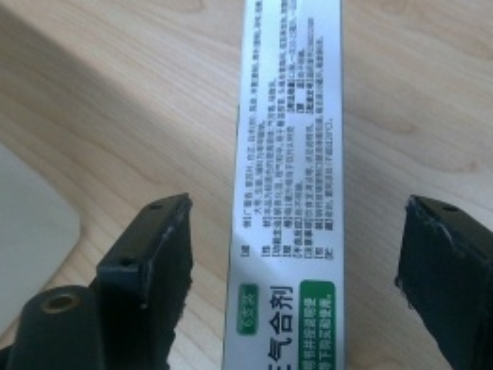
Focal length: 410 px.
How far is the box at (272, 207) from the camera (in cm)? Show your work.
Real span ≈ 2.1 cm
Endpoints: (233, 207), (342, 207)
Span in the image = 342 - 233 = 109 px
Depth = focal length * real span / span in the image = 410 * 2.1 / 109 = 7.9 cm
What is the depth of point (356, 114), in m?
0.205
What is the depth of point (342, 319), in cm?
7.5
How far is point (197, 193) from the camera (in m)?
0.201
